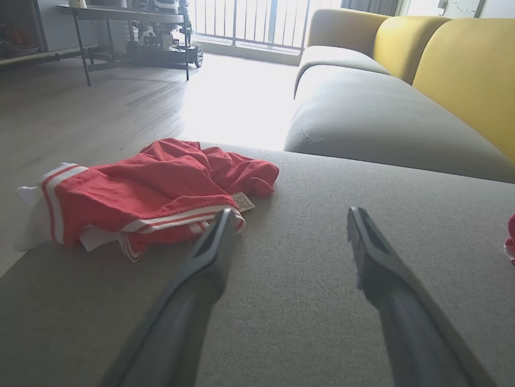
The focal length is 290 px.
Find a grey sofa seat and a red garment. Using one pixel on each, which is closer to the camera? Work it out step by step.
Grey sofa seat: pixel (365, 119), depth ≈ 72.5 cm
Red garment: pixel (151, 196), depth ≈ 26.6 cm
Depths: 26.6 < 72.5
Closer: red garment
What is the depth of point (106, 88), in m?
1.847
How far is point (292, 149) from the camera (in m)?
0.699
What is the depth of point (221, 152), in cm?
34.9
